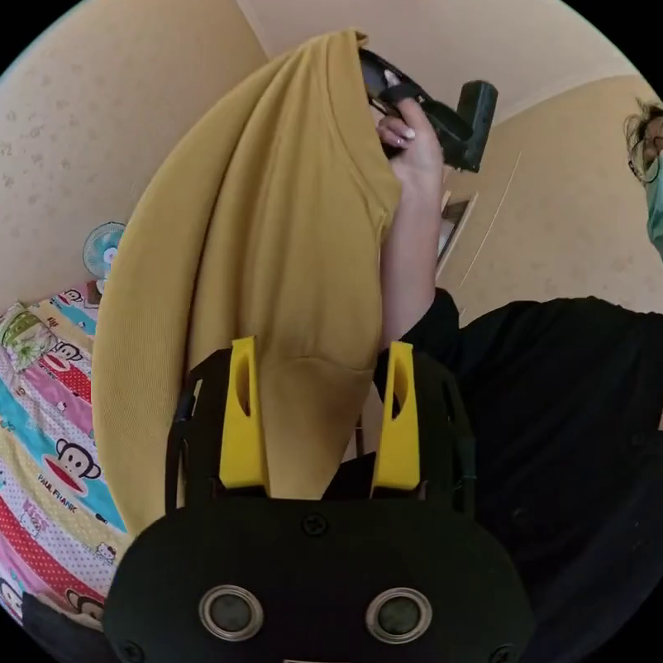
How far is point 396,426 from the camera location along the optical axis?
0.075 metres

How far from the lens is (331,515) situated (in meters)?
0.045

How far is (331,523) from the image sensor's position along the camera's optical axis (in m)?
0.044

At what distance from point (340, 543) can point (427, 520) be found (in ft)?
0.074

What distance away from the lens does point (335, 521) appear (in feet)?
0.145

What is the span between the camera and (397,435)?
7.2 centimetres

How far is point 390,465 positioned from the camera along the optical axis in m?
0.064

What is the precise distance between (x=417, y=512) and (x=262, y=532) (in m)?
0.039

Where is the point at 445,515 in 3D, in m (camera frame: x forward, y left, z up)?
(0.045, -0.030, -0.047)

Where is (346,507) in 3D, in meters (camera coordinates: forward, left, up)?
(0.047, -0.004, -0.043)

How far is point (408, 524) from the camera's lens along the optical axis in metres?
0.043

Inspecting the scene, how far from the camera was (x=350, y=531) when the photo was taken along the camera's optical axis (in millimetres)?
42

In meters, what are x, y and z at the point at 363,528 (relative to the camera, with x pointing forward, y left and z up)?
(0.043, -0.008, -0.046)

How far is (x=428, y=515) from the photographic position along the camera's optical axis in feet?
0.146
